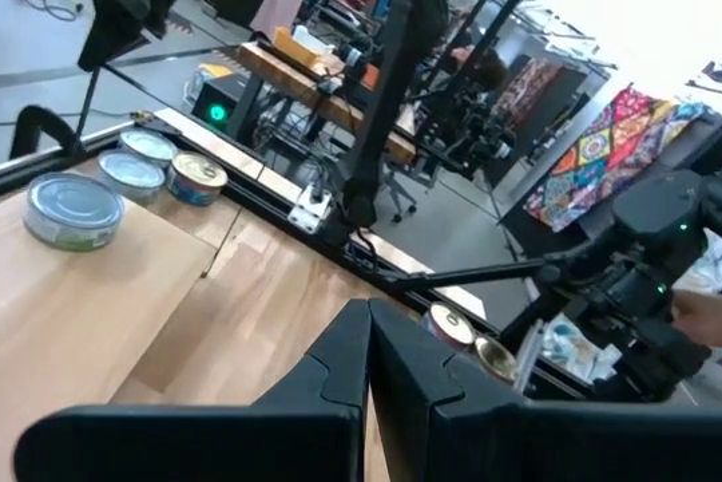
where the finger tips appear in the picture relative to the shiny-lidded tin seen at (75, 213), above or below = below
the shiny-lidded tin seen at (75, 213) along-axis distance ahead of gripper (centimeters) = 30.3
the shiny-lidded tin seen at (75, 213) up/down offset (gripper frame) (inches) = down by 2.3
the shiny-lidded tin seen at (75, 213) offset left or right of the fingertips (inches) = left by 10.2
